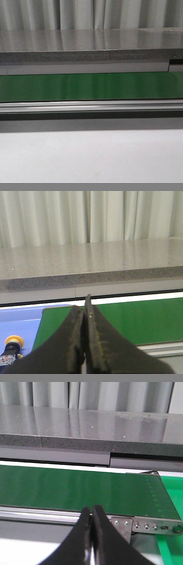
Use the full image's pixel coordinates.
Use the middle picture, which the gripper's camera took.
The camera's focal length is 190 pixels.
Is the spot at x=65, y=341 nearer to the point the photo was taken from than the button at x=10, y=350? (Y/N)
Y
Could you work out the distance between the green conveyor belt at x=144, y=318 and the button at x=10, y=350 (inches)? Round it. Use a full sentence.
From the green conveyor belt at x=144, y=318 to the button at x=10, y=350 it is 11 inches.
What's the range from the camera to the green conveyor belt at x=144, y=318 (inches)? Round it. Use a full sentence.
The distance between the lens and the green conveyor belt at x=144, y=318 is 15 inches.
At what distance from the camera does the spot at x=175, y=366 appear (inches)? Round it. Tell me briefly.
The camera depth at the spot at x=175, y=366 is 13 inches.
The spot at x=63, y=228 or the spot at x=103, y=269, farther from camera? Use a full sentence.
For the spot at x=63, y=228 versus the spot at x=103, y=269, the deeper object is the spot at x=63, y=228.
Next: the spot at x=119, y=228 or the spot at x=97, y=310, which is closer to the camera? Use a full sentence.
Looking at the spot at x=119, y=228 and the spot at x=97, y=310, what sits nearer the lens is the spot at x=97, y=310.
